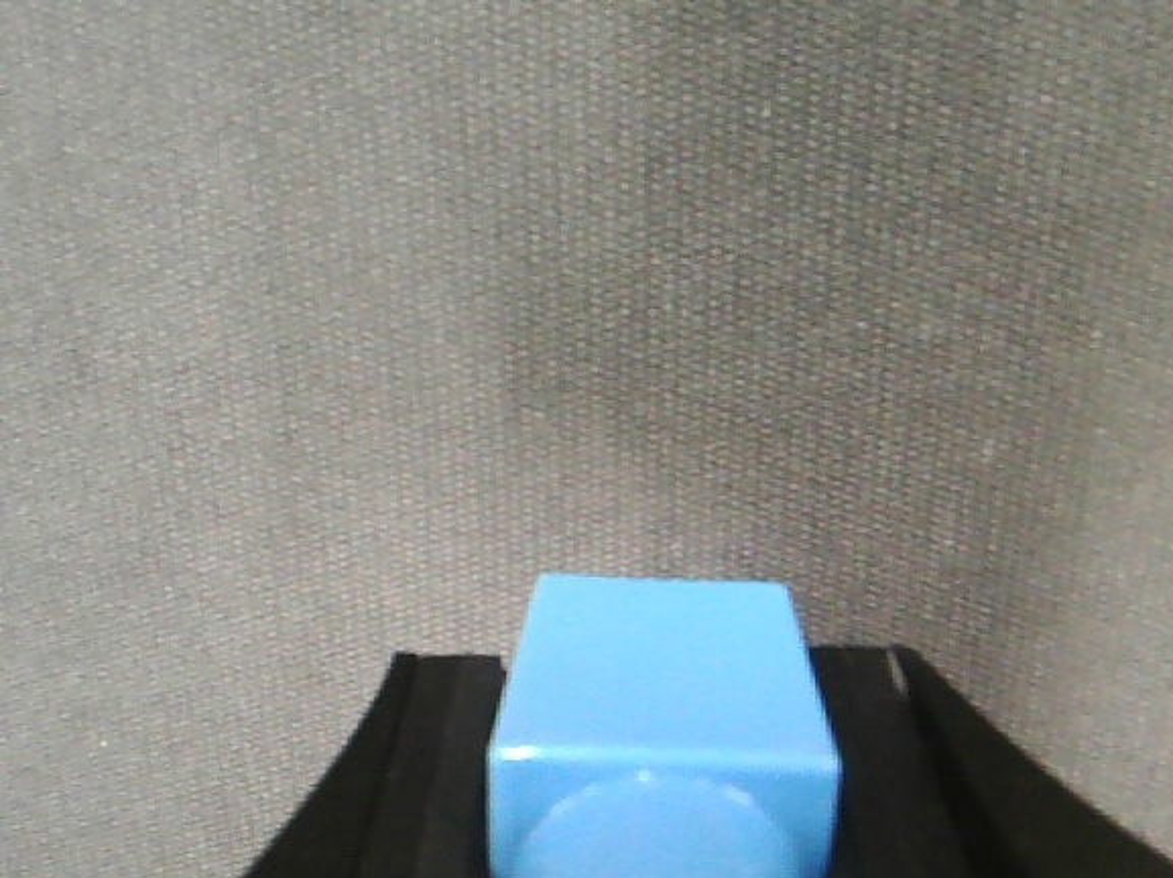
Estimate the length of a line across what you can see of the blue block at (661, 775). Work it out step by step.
Real size: about 2.8 cm
Endpoints: (488, 775), (838, 775)
Apparent size = 838 - 488 = 350 px
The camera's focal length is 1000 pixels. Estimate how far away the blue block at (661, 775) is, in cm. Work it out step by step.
Distance = focal length * real size / apparent size = 1000 * 2.8 / 350 = 8.0 cm
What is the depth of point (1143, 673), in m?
0.176
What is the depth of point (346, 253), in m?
0.169
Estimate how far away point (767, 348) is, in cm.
16.8
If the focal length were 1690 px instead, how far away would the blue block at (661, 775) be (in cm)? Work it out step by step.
Distance = focal length * real size / apparent size = 1690 * 2.8 / 350 = 13.5 cm
